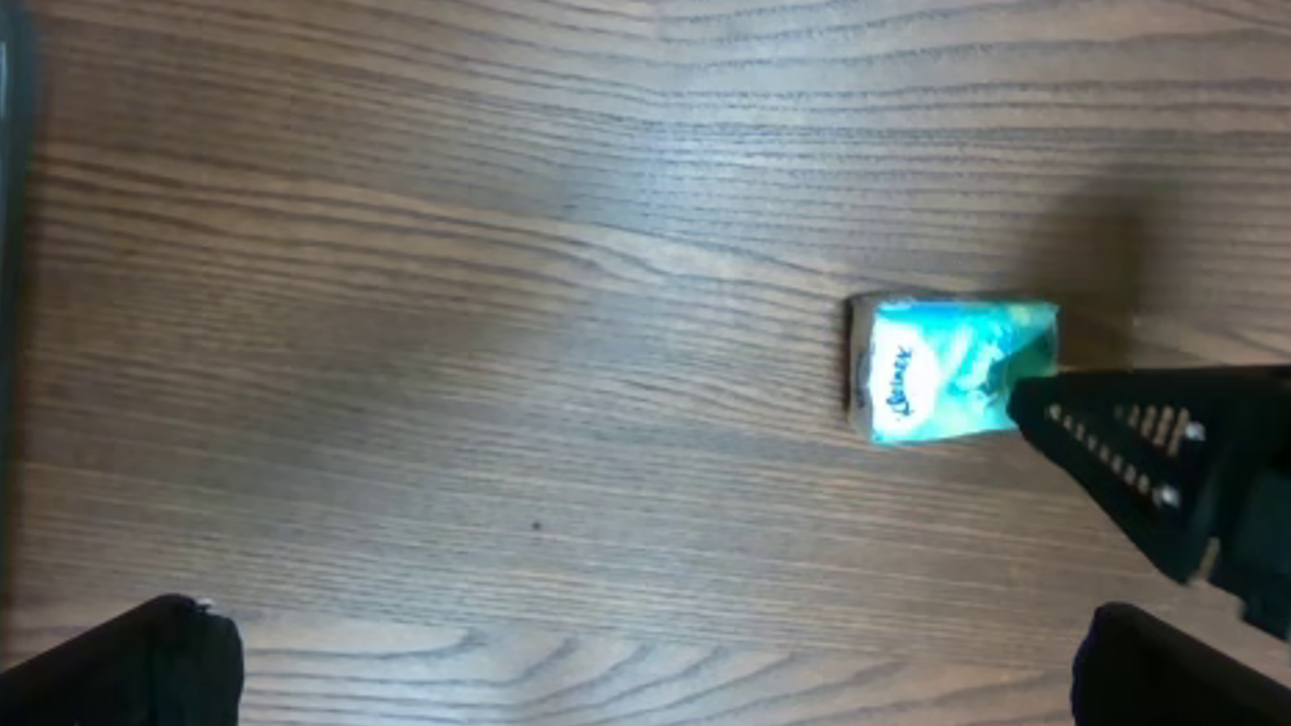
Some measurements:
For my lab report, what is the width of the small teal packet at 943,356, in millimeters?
Approximately 50 millimeters.

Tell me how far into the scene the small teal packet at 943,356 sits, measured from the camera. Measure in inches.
Approximately 12.9 inches.

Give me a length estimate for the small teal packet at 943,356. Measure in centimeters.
Approximately 7.9 centimeters.

